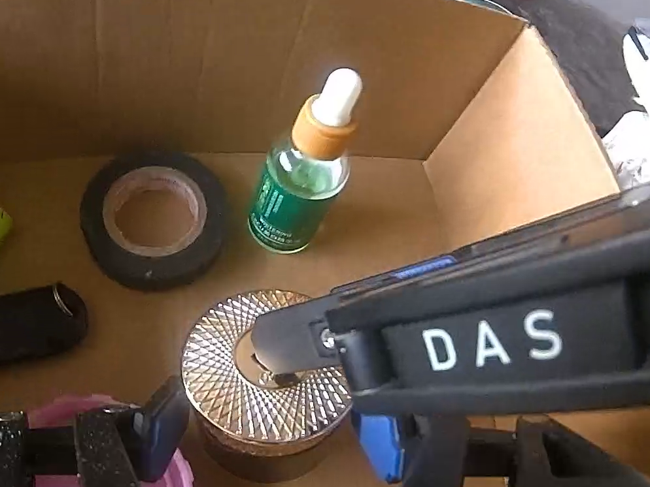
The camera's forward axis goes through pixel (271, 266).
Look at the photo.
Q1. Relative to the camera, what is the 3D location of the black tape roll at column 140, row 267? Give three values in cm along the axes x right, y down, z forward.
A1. (-5.3, -0.3, 19.4)

